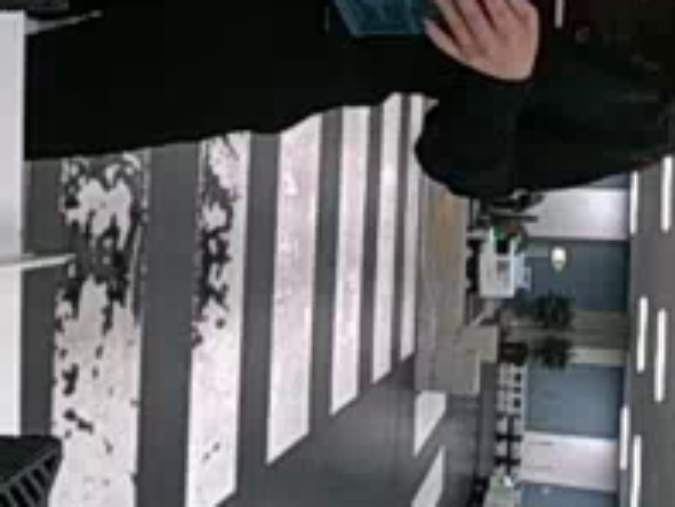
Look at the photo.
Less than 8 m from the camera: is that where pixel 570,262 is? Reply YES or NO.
NO.
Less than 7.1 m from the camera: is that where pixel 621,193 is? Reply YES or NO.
NO.
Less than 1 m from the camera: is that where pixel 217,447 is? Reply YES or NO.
NO.
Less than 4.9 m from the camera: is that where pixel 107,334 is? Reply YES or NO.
YES.
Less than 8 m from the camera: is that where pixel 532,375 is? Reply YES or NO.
NO.
